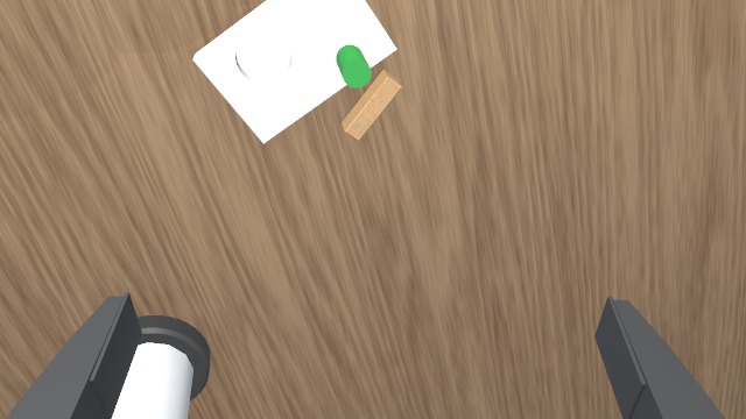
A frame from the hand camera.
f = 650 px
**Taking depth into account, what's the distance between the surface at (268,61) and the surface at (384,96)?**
around 8.4 centimeters

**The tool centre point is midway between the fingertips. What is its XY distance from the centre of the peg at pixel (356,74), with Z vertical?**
around 5.0 centimeters

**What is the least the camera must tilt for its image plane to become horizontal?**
around 29°

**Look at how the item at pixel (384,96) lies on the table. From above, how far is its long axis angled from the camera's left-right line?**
around 51°

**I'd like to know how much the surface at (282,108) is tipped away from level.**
around 0°

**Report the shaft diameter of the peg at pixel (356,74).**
around 1.8 centimeters

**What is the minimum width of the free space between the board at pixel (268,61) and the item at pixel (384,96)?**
around 1.1 centimeters

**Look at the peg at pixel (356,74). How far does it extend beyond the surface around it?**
around 3.9 centimeters

